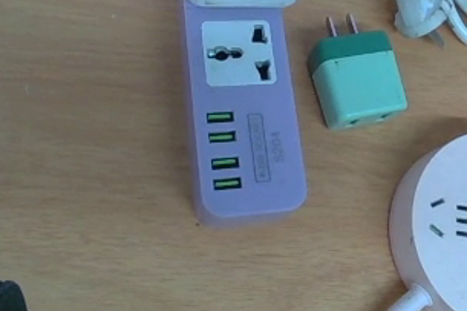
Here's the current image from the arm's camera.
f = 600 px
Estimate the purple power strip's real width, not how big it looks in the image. 2.0 inches
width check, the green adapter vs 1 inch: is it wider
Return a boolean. true
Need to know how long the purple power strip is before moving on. 4.1 inches
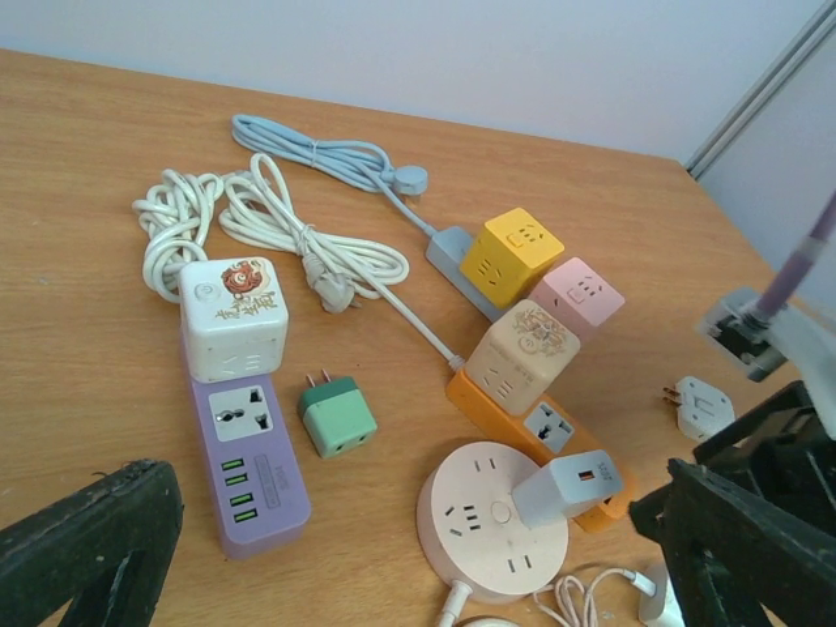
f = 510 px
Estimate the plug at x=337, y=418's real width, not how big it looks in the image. 1.8 inches
